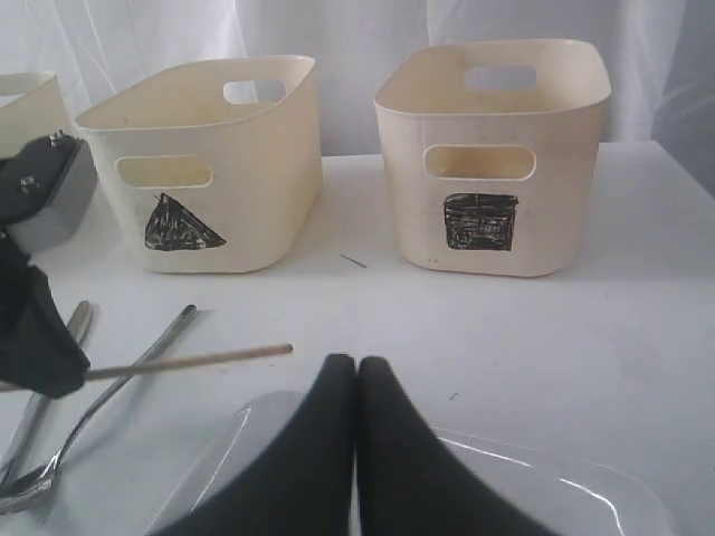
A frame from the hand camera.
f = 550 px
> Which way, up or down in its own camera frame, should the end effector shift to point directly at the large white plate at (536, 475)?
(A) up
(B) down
B
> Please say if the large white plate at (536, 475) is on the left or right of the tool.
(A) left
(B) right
B
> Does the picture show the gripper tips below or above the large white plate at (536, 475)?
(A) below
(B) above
B
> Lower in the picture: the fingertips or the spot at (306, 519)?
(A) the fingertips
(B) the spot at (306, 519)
B
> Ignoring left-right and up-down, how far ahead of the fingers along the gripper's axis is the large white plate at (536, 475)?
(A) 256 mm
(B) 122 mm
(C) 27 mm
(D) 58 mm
B
